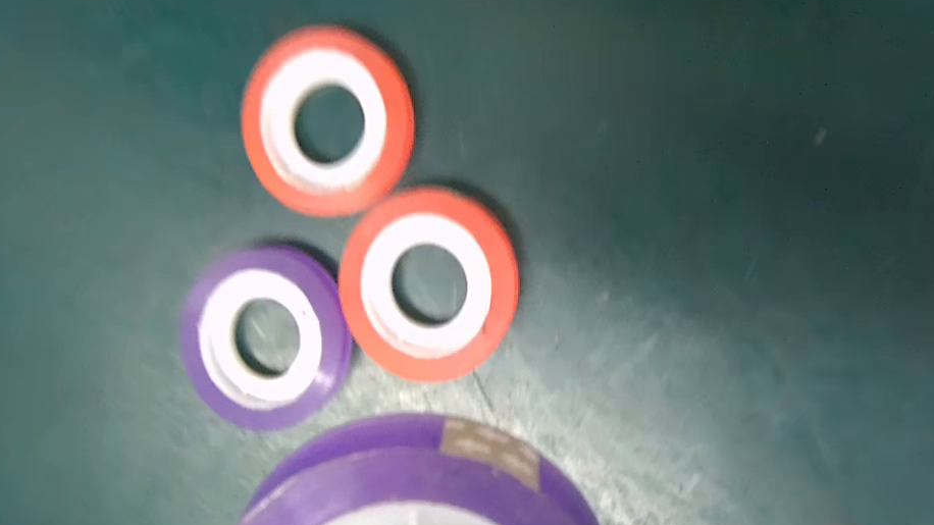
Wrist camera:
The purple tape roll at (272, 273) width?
About 5.3 centimetres

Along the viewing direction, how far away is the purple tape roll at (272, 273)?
About 21.6 centimetres

